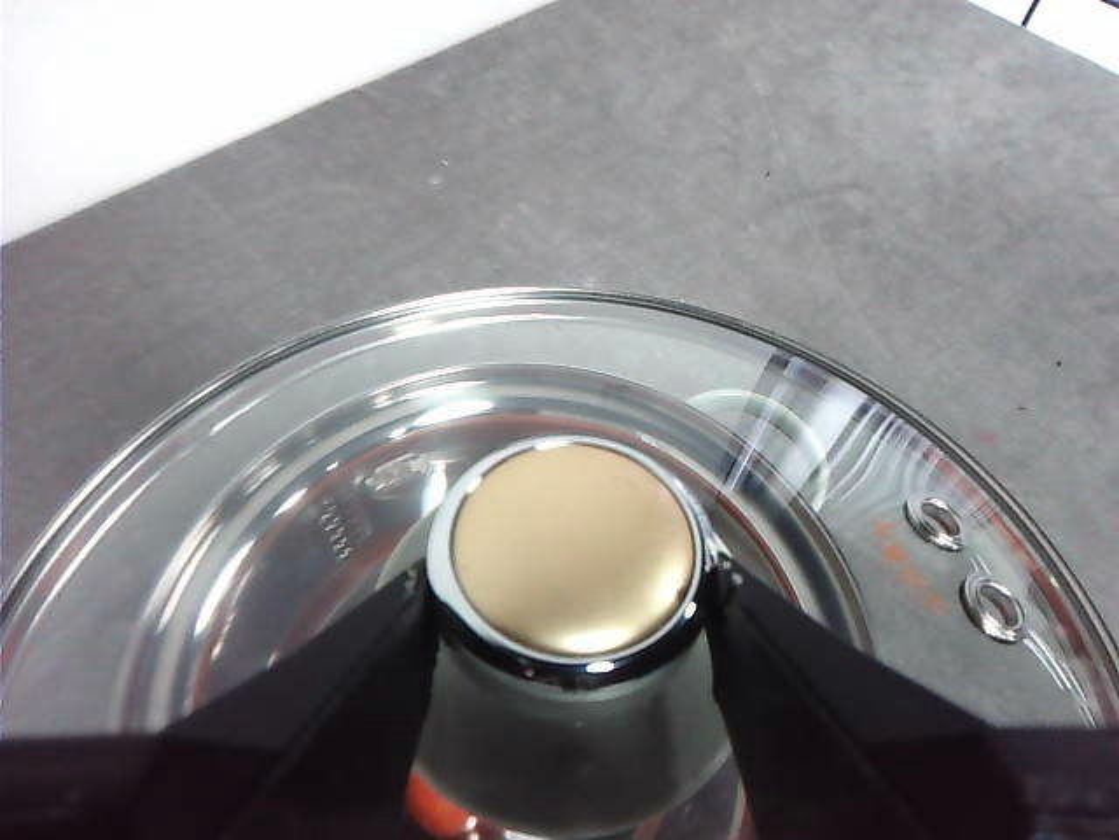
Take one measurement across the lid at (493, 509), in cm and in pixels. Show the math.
Real span ~ 22.2 cm
Edges: (62, 512), (1017, 506)
Span in pixels = sqrt((1017 - 62)**2 + (512 - 506)**2) = 955 px
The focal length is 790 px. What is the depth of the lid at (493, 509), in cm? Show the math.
Distance from the camera = focal length * real span / span in pixels = 790 * 22.2 / 955 = 18.4 cm
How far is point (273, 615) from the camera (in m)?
0.186
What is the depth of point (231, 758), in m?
0.067
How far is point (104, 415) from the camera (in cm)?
46.8
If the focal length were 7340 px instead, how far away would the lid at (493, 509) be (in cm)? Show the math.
Distance from the camera = focal length * real span / span in pixels = 7340 * 22.2 / 955 = 170.6 cm
